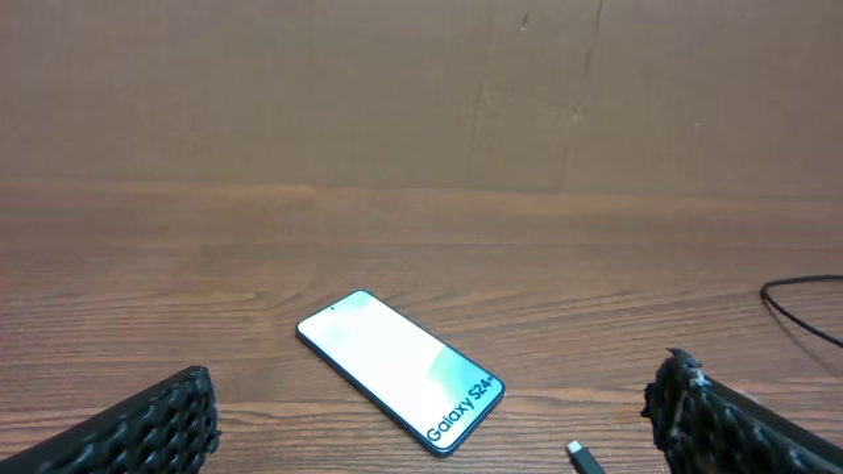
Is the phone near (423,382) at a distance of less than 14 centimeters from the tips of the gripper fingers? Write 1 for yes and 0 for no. 0
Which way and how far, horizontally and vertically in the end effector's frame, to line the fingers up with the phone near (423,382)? right 0.1 centimeters / down 15.2 centimeters
